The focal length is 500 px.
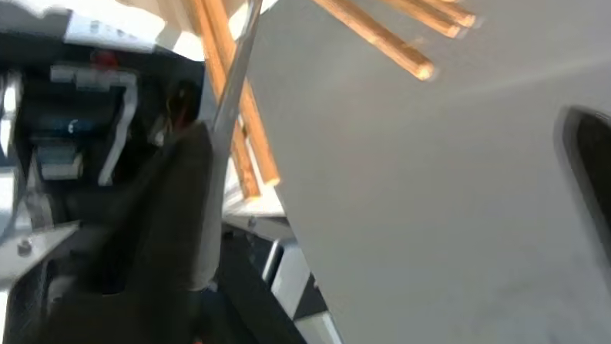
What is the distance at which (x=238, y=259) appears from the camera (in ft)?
1.716

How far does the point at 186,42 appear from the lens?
0.226 metres

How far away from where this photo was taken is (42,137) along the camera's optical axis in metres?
0.797

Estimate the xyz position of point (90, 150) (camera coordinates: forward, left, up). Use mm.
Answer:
(850, 348, 36)

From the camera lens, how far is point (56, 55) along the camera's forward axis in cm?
65.8

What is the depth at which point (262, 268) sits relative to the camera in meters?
0.591

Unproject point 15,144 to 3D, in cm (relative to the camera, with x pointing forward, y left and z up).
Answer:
(78.3, 43.0, 4.1)

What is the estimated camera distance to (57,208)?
544mm

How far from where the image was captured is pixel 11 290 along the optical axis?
41.8cm

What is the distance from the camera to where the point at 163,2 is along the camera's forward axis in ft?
0.694

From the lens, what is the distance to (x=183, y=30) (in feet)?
0.713
